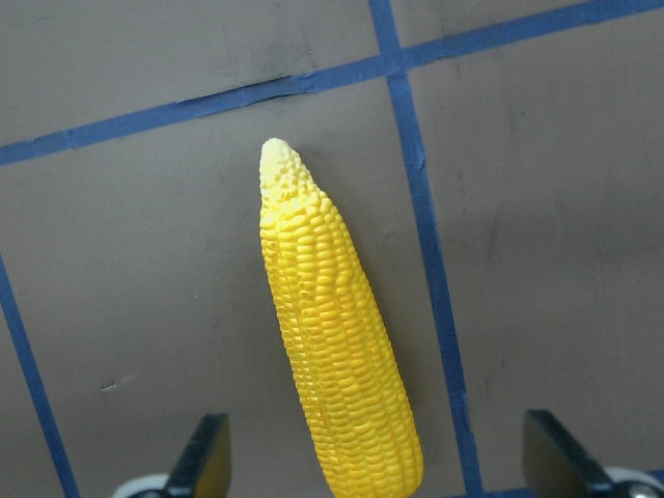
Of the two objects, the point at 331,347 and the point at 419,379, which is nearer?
the point at 331,347

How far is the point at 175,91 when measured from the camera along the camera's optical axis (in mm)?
244

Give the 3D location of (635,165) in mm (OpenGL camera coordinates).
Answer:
(144, 40, -231)

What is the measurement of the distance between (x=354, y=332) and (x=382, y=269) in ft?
0.159

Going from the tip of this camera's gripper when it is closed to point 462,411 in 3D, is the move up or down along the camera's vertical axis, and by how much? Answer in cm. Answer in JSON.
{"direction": "down", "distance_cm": 3.0}

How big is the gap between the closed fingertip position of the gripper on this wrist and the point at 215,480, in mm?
54

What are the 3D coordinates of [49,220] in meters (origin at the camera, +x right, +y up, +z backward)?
(-0.157, 0.015, -0.262)

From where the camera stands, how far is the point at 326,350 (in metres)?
0.214

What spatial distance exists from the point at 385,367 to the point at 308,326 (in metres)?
0.041

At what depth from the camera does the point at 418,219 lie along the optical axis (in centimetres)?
24.4

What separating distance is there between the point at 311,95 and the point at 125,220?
4.72 inches

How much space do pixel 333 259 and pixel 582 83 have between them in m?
0.145

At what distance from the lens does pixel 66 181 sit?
257mm

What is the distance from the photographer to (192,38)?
0.782 ft

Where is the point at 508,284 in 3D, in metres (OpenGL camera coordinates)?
(0.088, -0.019, -0.246)

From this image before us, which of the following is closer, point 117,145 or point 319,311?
point 319,311

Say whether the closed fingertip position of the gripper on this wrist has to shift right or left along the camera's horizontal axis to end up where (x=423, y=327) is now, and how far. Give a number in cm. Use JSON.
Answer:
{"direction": "right", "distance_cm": 3.4}

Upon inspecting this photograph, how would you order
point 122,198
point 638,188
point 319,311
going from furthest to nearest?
point 122,198 → point 638,188 → point 319,311

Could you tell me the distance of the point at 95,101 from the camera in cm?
24.8

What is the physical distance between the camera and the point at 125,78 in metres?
0.245

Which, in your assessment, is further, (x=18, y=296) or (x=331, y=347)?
(x=18, y=296)

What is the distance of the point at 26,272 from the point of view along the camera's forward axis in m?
0.268

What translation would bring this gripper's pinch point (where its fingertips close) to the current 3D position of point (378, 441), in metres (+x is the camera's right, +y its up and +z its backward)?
(0.007, -0.031, -0.060)

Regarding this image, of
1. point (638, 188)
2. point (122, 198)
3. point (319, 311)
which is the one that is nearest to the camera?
point (319, 311)

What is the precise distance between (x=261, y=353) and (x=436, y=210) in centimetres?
12.2

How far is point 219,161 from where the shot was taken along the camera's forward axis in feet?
0.814

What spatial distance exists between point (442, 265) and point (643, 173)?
10.5cm
